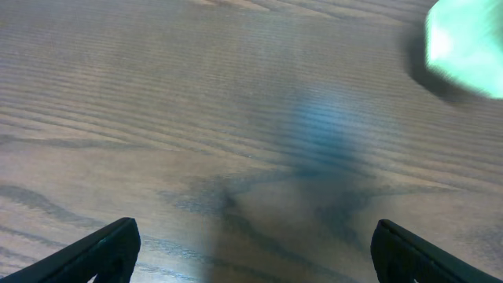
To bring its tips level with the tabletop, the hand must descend 92 mm.
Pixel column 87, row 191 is 0 mm above the tabletop.
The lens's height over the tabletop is 192 mm.
